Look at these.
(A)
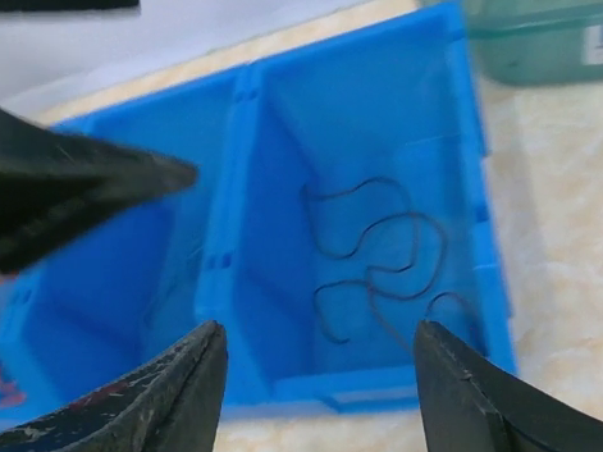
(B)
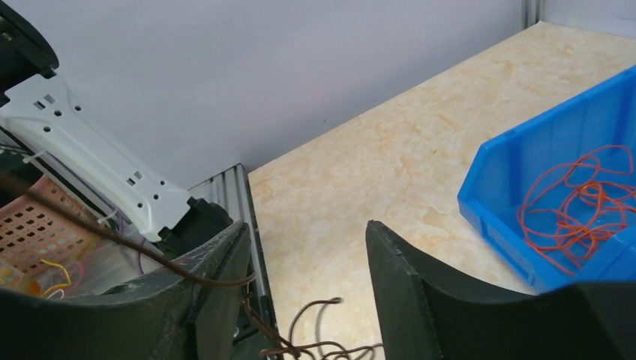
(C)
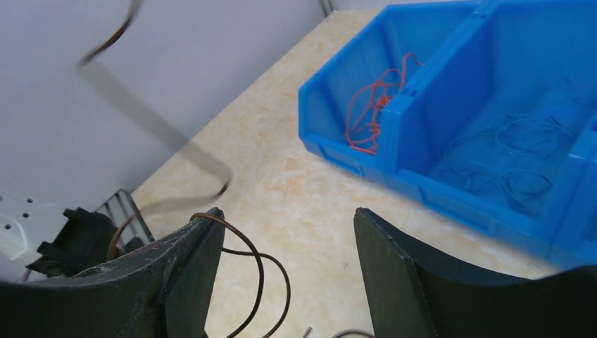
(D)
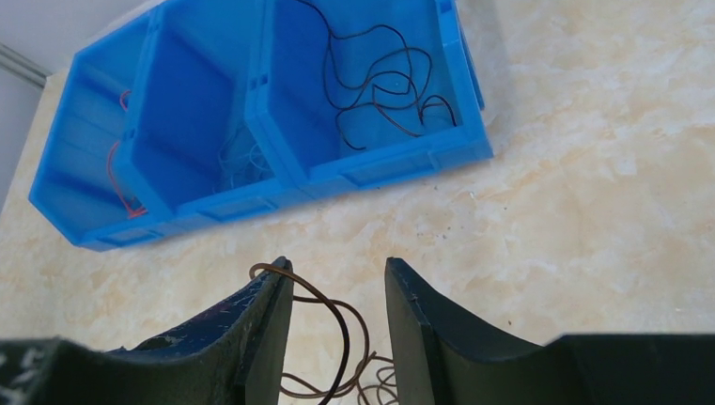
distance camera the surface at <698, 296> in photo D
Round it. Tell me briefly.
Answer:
Roughly 24 cm.
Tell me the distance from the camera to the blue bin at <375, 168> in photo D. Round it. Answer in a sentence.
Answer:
I'd estimate 31 cm.
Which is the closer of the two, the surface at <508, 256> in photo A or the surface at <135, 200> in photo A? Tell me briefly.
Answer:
The surface at <135, 200> in photo A, it seems.
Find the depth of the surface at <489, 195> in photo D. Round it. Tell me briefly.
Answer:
Somewhere near 31 cm.
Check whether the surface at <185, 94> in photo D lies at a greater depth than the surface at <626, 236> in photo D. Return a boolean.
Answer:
true
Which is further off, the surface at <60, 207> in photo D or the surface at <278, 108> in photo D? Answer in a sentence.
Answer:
The farther one is the surface at <60, 207> in photo D.
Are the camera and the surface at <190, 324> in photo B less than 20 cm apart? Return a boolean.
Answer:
true
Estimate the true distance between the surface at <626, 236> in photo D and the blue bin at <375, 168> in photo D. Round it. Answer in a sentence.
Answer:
I'd say 17 cm.
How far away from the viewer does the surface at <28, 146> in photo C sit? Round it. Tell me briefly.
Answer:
Looks like 57 cm.
